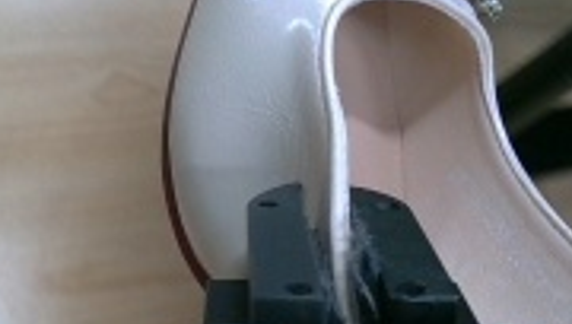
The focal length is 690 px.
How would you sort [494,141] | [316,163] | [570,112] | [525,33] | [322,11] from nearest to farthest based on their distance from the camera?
[316,163] → [322,11] → [494,141] → [570,112] → [525,33]

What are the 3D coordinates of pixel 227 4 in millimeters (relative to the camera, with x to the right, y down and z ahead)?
(-12, -32, 146)

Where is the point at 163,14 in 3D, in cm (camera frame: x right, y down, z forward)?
(-4.2, -5.0, 23.9)

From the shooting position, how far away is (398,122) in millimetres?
177

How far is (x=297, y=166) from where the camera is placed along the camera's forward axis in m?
0.125

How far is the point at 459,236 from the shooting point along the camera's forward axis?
161 mm

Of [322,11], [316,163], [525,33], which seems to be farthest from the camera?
[525,33]

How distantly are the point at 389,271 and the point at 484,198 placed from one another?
0.255ft

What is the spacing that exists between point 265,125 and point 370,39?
0.055 metres

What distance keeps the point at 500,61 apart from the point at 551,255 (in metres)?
0.200

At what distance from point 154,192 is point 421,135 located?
0.080 m

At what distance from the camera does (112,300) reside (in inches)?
7.19

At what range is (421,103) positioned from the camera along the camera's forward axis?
0.574ft

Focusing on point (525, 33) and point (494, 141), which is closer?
point (494, 141)

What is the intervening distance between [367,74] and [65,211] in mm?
89

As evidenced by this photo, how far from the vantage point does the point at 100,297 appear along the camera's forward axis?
18.1cm

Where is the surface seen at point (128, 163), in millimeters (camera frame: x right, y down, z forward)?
(-47, 1, 205)

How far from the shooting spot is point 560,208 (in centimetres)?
29.9

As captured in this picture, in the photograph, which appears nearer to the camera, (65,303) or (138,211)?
(65,303)

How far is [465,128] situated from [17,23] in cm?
13.4

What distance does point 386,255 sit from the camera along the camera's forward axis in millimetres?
91

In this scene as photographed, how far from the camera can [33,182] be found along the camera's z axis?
0.187m
